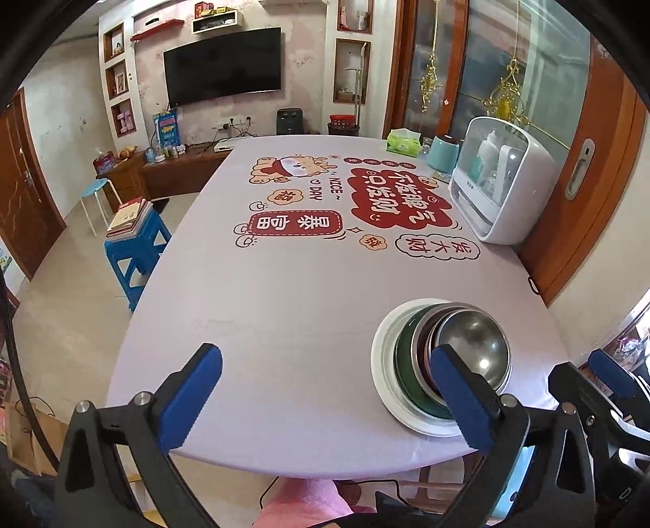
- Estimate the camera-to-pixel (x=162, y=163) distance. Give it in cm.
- 178.6 cm.
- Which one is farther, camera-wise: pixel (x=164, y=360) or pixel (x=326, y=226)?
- Pixel (x=326, y=226).
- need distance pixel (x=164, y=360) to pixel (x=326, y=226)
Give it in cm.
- 42.0 cm.
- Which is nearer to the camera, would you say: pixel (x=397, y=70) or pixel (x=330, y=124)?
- Pixel (x=397, y=70).
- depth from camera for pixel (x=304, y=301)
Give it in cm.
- 41.1 cm.
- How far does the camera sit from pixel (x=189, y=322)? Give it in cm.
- 36.8 cm.
